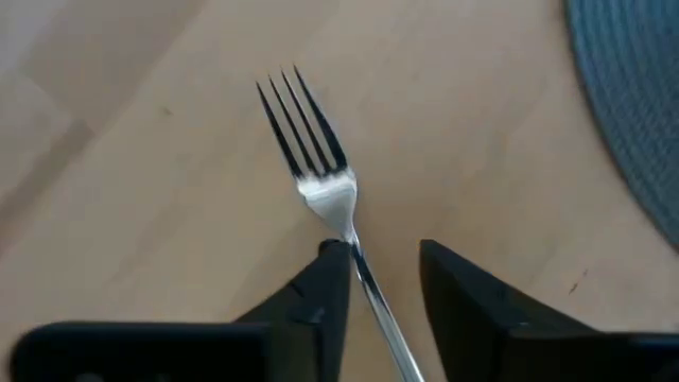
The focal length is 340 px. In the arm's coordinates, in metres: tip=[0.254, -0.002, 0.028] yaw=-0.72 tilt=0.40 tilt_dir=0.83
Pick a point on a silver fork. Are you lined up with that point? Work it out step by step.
Silver fork: pixel (331, 193)
Spot straight below the gripper: (365, 242)
Gap right in the picture ≈ -0.015 m
Gap up in the picture ≈ 0.022 m
Picture right, in the arm's axes = (cos(yaw), sin(yaw)) = (cos(-0.72), sin(-0.72)) = (0.752, -0.659)
Picture up, in the arm's axes = (-sin(yaw), cos(yaw)) = (0.659, 0.752)
Move = gap right × picture right + gap up × picture up = -0.015 × (0.752, -0.659) + 0.022 × (0.659, 0.752) = (0.003, 0.026) m
Goal = tip + move = (0.254, -0.002) + (0.003, 0.026) = (0.257, 0.024) m
Length of the move = √(0.003² + 0.026²) = 0.026 m
Lined up (within 0.02 m)? 0.026 ≥ 0.02, so no
